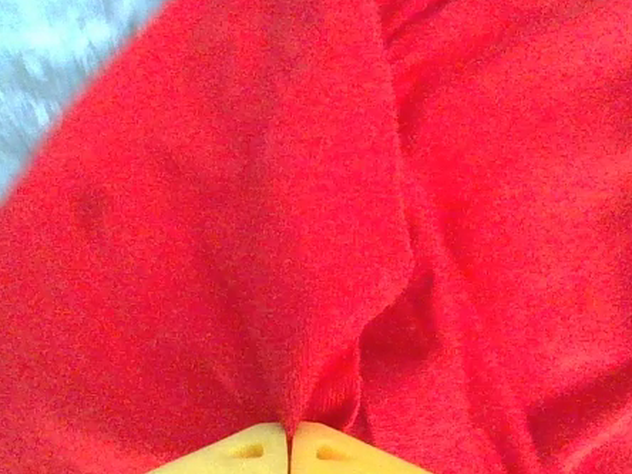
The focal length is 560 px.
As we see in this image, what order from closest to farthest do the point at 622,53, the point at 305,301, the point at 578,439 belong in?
the point at 305,301
the point at 578,439
the point at 622,53

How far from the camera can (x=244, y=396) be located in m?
0.130

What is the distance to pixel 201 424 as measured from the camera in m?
0.129

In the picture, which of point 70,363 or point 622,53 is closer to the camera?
point 70,363

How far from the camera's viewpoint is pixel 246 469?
0.239 ft

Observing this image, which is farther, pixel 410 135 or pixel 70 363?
pixel 410 135

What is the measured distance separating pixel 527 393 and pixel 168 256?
0.100m

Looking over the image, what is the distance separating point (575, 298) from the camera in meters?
0.158

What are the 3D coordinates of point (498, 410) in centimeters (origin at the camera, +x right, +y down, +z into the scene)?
(4.6, 4.4, 14.3)

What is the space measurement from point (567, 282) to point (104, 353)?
124 millimetres

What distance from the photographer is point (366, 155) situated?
5.19 inches

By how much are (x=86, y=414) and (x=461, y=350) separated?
0.092 metres

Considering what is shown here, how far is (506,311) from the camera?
152 millimetres

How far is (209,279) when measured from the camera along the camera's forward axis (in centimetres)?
13.6

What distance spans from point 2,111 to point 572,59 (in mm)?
163

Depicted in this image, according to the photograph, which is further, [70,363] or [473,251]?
[473,251]

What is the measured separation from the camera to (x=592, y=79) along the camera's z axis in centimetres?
17.0

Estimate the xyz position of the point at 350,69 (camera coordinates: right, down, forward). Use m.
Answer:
(0.008, -0.041, 0.136)

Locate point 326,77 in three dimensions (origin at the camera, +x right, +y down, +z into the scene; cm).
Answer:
(0.2, -3.8, 13.5)

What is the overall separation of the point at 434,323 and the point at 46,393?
93mm

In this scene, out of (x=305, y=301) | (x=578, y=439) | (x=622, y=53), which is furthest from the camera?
(x=622, y=53)

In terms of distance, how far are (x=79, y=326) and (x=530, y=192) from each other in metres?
0.124

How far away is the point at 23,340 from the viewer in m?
0.126
